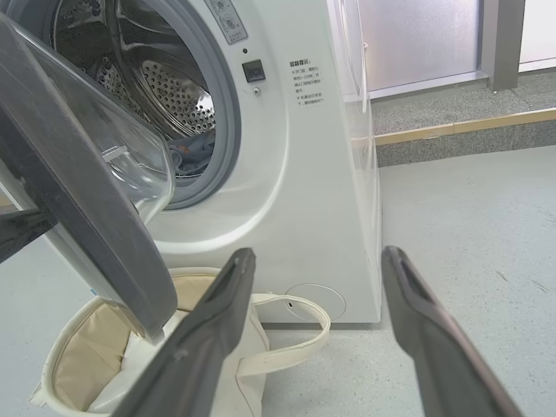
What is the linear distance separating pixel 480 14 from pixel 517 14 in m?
0.126

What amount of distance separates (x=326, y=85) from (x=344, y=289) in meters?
0.331

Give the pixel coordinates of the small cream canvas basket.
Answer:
[250, 376]

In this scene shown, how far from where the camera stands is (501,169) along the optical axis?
88.3 cm

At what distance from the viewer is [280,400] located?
1.754ft

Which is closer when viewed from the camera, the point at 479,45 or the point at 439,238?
the point at 439,238

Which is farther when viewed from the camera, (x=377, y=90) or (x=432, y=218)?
(x=377, y=90)

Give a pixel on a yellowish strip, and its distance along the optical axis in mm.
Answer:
(555, 114), 852 mm

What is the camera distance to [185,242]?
0.581m

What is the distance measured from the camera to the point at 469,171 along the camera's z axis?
91.7 centimetres

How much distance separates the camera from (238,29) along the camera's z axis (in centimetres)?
35.3

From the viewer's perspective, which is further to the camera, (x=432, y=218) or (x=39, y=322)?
(x=39, y=322)

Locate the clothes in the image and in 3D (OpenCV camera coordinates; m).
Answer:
(193, 154), at (-0.152, -0.097, 0.605)

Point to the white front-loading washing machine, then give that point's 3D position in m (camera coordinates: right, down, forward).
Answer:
[307, 191], at (0.039, -0.023, 0.432)

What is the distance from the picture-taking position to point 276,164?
439mm

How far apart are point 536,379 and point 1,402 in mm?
1037

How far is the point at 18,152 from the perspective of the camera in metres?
0.169

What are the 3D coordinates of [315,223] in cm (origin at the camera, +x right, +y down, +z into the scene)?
(5.3, 2.2, 46.2)

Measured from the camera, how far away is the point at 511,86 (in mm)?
1037

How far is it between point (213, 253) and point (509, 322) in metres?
0.524

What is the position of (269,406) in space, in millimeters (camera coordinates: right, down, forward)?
(-15, 325, 529)
